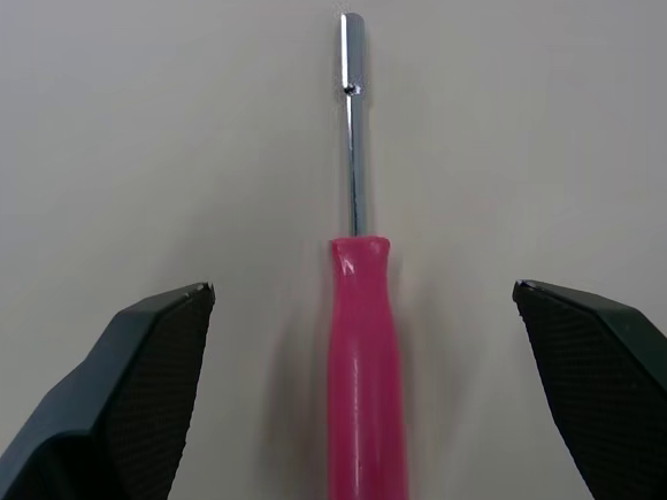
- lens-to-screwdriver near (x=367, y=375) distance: 12 centimeters
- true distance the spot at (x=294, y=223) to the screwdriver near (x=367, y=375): 6 centimeters
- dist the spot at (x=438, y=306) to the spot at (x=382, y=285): 2 centimeters
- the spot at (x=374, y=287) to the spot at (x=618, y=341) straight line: 7 centimeters
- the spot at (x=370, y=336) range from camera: 12 centimeters
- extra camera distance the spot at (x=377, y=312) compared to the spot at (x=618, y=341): 6 centimeters
